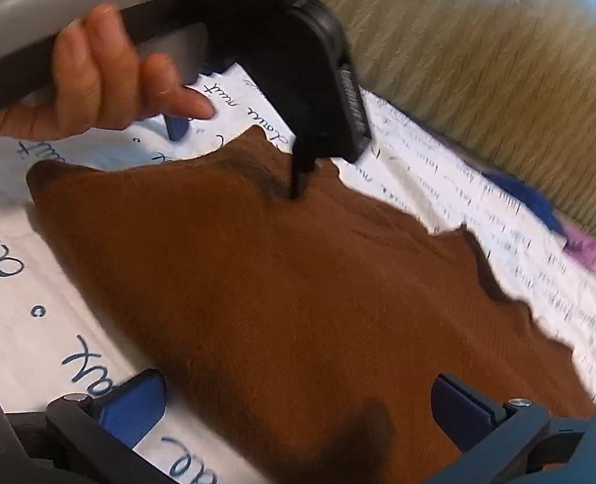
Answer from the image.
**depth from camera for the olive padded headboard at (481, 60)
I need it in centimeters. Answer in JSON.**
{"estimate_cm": 112.8}

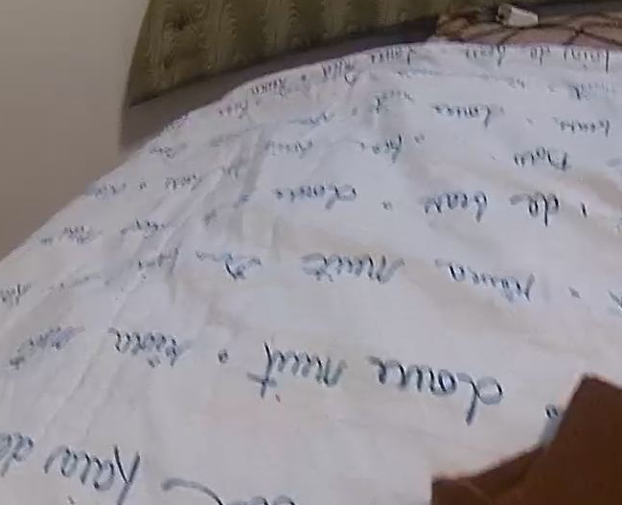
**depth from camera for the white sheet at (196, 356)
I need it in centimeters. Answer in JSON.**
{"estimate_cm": 28.5}

